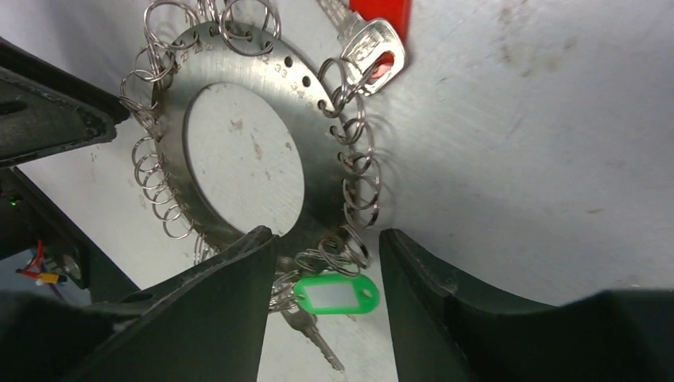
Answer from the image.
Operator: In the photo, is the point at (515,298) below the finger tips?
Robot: yes
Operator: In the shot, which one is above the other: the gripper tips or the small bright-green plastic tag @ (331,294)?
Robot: the gripper tips
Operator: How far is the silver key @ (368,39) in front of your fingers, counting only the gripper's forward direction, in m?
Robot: 0.04
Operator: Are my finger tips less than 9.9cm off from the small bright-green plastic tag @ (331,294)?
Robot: yes
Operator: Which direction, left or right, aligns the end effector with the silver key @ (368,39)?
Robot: right
